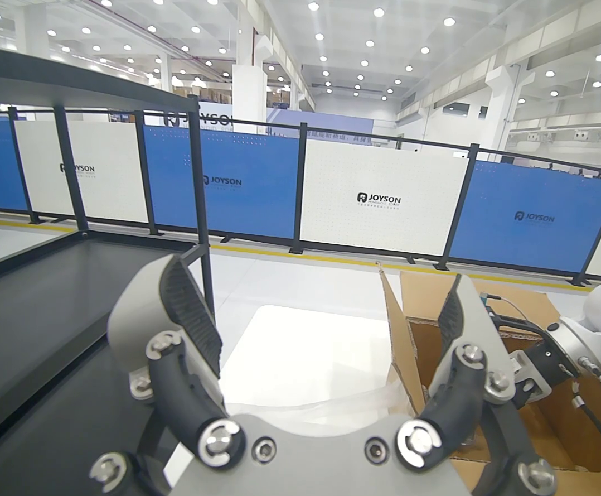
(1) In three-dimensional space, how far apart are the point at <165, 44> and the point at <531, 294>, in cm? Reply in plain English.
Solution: About 613 centimeters apart.
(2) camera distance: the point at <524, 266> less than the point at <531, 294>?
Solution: no
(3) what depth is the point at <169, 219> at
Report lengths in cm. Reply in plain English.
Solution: Approximately 278 centimeters.
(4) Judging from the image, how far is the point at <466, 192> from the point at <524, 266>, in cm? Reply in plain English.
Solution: Straight line: 102 centimeters.
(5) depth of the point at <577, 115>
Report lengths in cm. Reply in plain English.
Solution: It's roughly 409 centimeters from the lens.
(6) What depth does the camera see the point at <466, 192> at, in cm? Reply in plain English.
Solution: 230 centimeters, roughly.
